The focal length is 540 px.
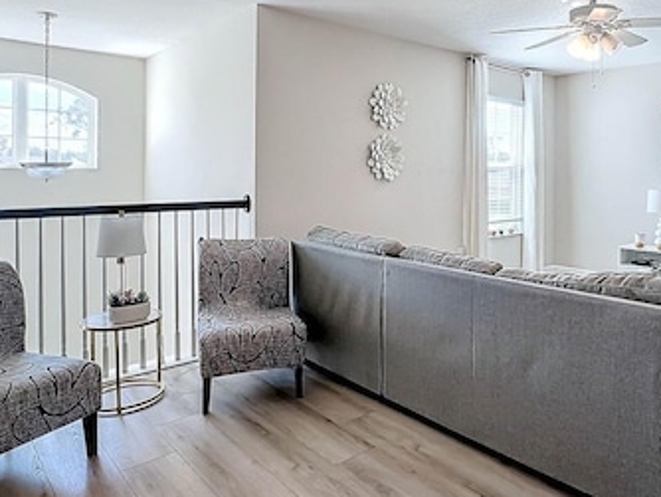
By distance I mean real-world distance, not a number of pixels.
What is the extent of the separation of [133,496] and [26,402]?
58cm

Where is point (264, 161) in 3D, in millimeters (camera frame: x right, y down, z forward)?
(-455, -664, 4111)

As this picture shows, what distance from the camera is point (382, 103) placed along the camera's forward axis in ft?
15.3

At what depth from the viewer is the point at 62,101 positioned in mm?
5858

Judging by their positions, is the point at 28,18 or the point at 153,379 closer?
the point at 153,379

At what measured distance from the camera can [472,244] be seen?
5.54m

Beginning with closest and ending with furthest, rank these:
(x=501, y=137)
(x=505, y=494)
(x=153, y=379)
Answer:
(x=505, y=494) < (x=153, y=379) < (x=501, y=137)

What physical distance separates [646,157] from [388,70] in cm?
311

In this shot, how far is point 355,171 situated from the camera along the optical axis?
15.2 ft

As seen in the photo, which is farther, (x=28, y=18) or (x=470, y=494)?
(x=28, y=18)

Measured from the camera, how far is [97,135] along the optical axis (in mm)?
5950

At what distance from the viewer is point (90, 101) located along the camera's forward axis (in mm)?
5926

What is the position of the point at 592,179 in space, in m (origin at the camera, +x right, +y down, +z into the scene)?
(3.14, -0.81, 6.01)

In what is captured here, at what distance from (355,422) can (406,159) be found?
8.63 ft

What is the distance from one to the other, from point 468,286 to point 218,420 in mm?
1539

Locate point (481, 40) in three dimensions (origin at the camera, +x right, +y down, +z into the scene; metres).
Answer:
(1.39, -1.90, 4.60)

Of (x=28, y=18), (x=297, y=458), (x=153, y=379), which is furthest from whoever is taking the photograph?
(x=28, y=18)

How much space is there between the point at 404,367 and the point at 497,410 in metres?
0.64

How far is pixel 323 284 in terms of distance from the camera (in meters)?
3.65

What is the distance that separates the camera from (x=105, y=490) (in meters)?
2.68

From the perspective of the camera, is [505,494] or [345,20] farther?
[345,20]

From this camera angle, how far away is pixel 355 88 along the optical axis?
178 inches

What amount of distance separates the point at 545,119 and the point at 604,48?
3469mm
